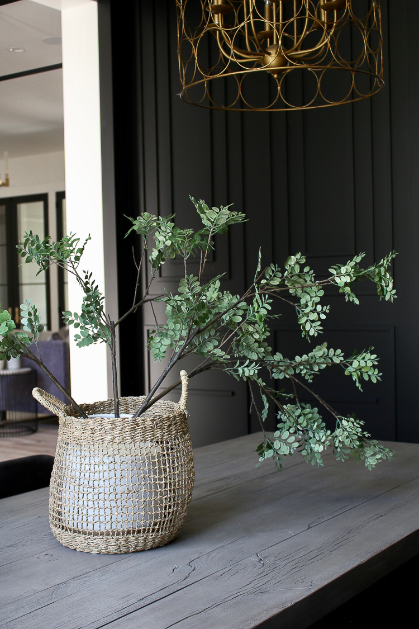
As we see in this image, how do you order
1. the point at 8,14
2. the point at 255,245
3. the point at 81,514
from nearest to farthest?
the point at 81,514 < the point at 255,245 < the point at 8,14

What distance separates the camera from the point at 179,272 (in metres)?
3.74

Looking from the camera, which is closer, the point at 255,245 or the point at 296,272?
the point at 296,272

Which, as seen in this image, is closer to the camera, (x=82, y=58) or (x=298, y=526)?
(x=298, y=526)

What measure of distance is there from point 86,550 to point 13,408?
17.3 feet

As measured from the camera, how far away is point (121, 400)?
1.34 metres

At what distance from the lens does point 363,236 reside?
3.21m

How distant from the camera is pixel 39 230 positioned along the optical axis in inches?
374

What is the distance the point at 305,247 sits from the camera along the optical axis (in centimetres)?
337

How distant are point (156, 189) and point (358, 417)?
1.71m

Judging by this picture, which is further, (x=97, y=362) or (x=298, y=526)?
(x=97, y=362)

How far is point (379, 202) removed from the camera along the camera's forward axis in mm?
3172

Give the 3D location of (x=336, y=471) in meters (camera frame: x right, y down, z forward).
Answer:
(0.31, 0.39, 1.63)

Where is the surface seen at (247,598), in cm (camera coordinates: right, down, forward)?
(5, 40, 93)

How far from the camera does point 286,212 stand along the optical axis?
3.42 m

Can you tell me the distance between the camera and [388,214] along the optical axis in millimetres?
3139

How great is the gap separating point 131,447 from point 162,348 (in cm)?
20

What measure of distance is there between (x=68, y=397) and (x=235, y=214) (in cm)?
45

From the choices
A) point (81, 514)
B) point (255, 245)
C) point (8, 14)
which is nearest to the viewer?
point (81, 514)

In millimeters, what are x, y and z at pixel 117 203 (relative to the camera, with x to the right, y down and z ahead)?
(-532, -643, 3828)

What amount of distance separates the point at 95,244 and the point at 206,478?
2.52 m

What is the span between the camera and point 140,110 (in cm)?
387

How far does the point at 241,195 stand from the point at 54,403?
2.55 meters
